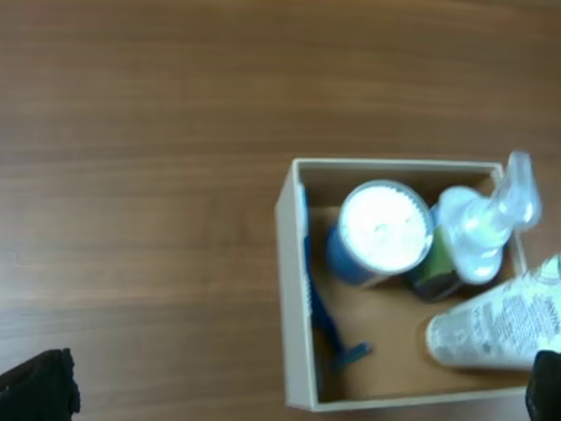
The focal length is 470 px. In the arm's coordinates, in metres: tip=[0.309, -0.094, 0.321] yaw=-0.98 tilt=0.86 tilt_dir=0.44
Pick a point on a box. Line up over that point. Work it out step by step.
Box: at (396, 378)
Spot straight below the gripper: (234, 394)
Gap right in the picture ≈ 0.144 m
Gap up in the picture ≈ 0.014 m
Picture right, in the arm's axes = (cos(yaw), sin(yaw)) = (cos(-0.98), sin(-0.98)) = (0.557, -0.830)
Picture up, in the arm's axes = (-sin(yaw), cos(yaw)) = (0.830, 0.557)
Move = gap right · picture right + gap up · picture up = 0.144 · (0.557, -0.830) + 0.014 · (0.830, 0.557) = (0.092, -0.112) m
Target = tip + move = (0.309, -0.094) + (0.092, -0.112) = (0.401, -0.206) m
Length of the move = √(0.092² + (-0.112)²) = 0.145 m
Lined up to begin with (within 0.02 m)? 0.145 ≥ 0.02, so no
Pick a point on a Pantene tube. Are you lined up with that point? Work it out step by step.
Pantene tube: at (551, 309)
Spot straight below the gripper: (234, 394)
Gap right in the picture ≈ 0.183 m
Gap up in the picture ≈ 0.046 m
Picture right, in the arm's axes = (cos(yaw), sin(yaw)) = (cos(-0.98), sin(-0.98)) = (0.557, -0.830)
Picture up, in the arm's axes = (-sin(yaw), cos(yaw)) = (0.830, 0.557)
Move = gap right · picture right + gap up · picture up = 0.183 · (0.557, -0.830) + 0.046 · (0.830, 0.557) = (0.140, -0.126) m
Target = tip + move = (0.309, -0.094) + (0.140, -0.126) = (0.449, -0.220) m
Length of the move = √(0.140² + (-0.126)²) = 0.188 m
Lined up (within 0.02 m)? 0.188 ≥ 0.02, so no
